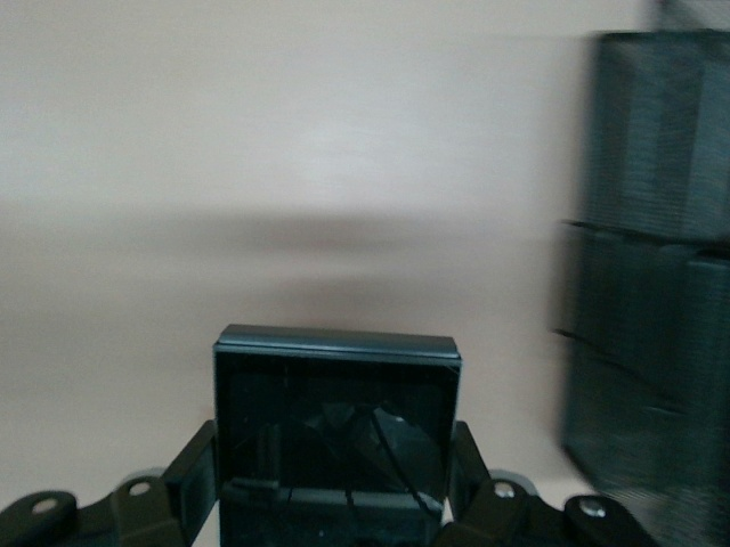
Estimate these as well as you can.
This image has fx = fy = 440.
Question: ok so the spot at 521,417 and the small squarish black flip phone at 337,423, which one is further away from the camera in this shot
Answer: Of the spot at 521,417 and the small squarish black flip phone at 337,423, the one with the larger depth is the spot at 521,417.

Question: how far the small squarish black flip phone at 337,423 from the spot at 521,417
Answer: A straight line from the small squarish black flip phone at 337,423 to the spot at 521,417 would be 11.3 inches long.

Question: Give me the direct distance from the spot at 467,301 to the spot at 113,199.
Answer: The 3D distance between the spot at 467,301 and the spot at 113,199 comes to 11.0 inches.

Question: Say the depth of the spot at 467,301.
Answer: The camera sees the spot at 467,301 at a depth of 13.9 inches.

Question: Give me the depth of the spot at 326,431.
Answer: The camera sees the spot at 326,431 at a depth of 5.5 inches.

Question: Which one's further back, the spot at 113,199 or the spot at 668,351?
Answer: Of the spot at 113,199 and the spot at 668,351, the one with the larger depth is the spot at 113,199.

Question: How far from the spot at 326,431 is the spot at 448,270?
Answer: Measured point to point, the spot at 448,270 and the spot at 326,431 are 9.0 inches apart.

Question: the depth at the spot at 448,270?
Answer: The estimated depth of the spot at 448,270 from the camera is 13.7 inches.

